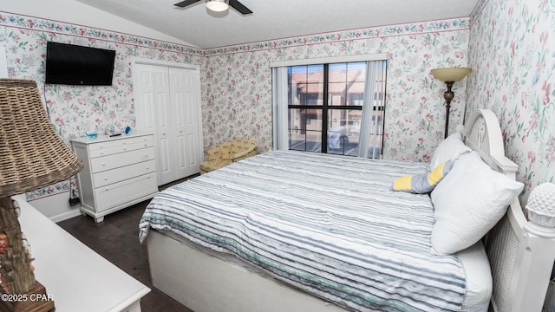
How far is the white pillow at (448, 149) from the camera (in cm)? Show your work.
Endpoints: (430, 169), (470, 148)
True size ≈ 35.0 cm
Size in the image = √((470 − 430)² + (169 − 148)²) = 45 px
Focal length ≈ 280 px
Distance from the camera = focal length × true size / size in the image = 280 × 35.0 / 45 = 217.8 cm
